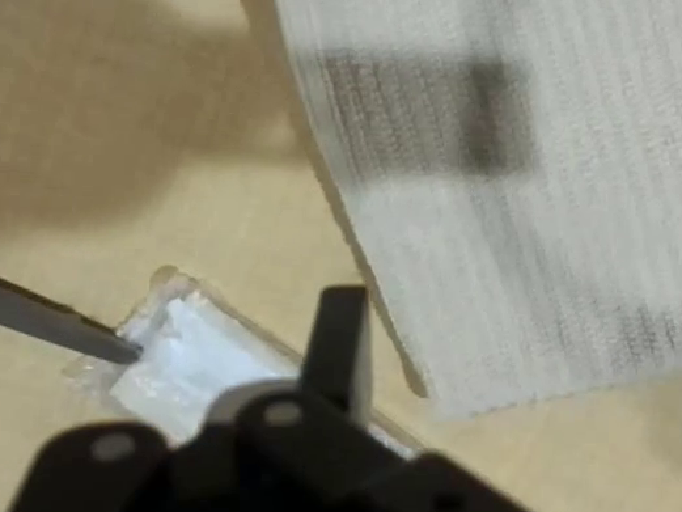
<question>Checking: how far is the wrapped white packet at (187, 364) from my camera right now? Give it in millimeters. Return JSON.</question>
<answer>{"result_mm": 302}</answer>
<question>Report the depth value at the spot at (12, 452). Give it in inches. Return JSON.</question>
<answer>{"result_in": 12.7}</answer>
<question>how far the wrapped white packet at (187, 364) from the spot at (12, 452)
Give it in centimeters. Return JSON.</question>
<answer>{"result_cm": 6.8}</answer>
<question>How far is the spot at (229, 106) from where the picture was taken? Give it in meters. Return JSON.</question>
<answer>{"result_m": 0.276}</answer>
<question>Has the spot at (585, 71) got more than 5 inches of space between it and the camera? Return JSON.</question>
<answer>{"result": true}</answer>
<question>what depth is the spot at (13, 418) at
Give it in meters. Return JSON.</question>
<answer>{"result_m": 0.318}</answer>
